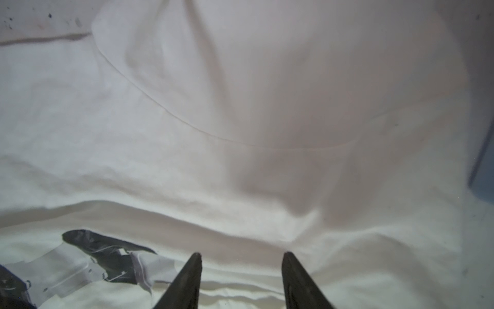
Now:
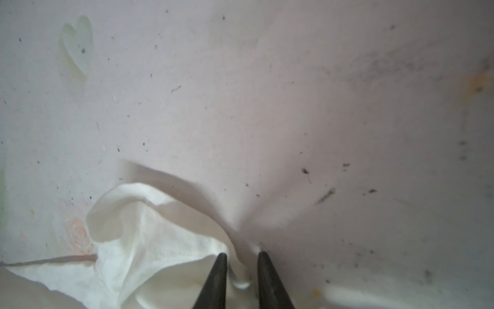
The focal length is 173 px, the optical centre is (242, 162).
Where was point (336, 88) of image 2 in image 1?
out of view
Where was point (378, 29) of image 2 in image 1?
out of view
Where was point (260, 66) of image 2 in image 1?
out of view
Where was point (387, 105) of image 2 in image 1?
out of view
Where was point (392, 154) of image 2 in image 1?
out of view
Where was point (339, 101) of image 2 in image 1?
out of view
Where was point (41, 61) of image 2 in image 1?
out of view
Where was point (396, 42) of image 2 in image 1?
out of view
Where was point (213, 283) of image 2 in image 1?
on the gripper
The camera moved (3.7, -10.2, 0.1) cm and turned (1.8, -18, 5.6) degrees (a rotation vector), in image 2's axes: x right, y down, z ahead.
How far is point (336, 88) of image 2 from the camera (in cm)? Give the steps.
In image 1: out of view, so can't triangulate
Depth ~ 7.1 cm
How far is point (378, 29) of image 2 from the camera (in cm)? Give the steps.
In image 1: out of view, so can't triangulate
Depth ~ 6.3 cm
